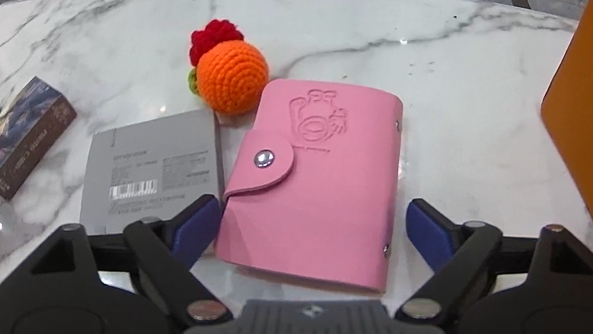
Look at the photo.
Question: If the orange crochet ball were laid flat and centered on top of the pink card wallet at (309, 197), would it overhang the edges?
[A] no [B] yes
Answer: [A] no

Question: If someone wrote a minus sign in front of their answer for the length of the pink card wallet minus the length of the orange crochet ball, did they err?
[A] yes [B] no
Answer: [A] yes

